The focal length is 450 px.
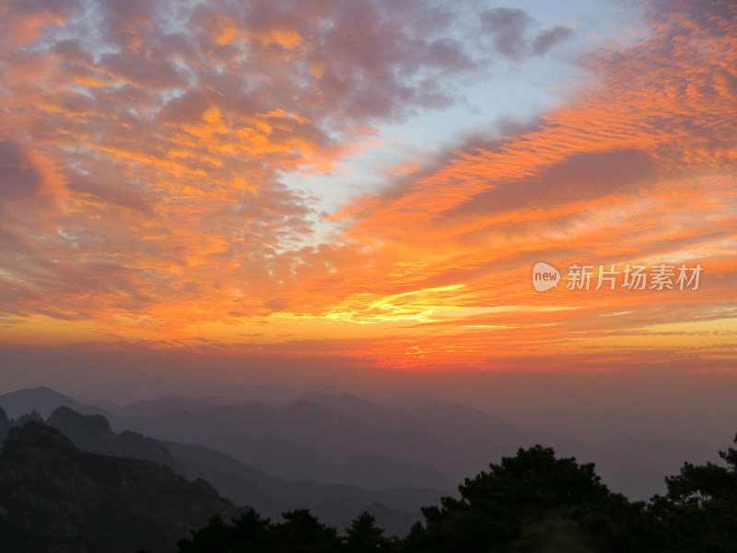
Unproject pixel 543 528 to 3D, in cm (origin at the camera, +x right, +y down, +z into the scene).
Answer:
(1098, 1576, 2805)

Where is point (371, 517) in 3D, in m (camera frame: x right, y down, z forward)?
(0.23, 17.40, 32.38)

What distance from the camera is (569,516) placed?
29.7m

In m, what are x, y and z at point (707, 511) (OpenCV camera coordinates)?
(18.71, 13.01, 24.78)

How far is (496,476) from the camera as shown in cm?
3722

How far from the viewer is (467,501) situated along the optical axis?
120 feet

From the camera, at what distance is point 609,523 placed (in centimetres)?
2530

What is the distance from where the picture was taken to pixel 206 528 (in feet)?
99.5

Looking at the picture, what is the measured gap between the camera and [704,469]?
31844mm

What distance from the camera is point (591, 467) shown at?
120 ft

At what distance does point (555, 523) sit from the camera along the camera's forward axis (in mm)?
28547

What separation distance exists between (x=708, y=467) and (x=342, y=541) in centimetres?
2662

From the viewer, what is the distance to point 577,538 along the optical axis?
26625mm

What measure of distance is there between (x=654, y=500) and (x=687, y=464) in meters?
5.96
